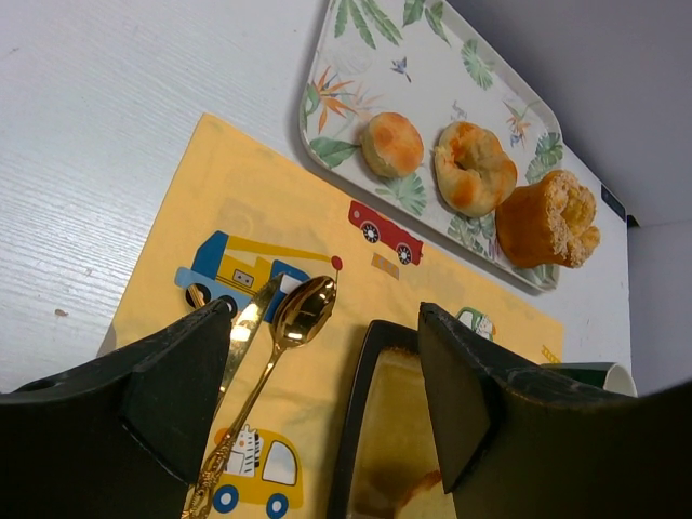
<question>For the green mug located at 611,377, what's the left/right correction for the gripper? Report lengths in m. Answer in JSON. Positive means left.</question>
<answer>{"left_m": -0.29}</answer>
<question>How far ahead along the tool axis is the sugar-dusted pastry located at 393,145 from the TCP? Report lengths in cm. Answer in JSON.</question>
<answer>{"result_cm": 26}</answer>
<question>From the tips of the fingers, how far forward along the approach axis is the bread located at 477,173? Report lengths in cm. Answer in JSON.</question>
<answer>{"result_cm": 30}</answer>
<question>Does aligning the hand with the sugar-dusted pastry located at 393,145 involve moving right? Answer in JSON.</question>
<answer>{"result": true}</answer>
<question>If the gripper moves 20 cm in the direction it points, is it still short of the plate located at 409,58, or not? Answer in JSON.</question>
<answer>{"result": true}</answer>
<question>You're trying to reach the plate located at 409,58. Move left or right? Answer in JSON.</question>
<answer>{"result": "right"}</answer>
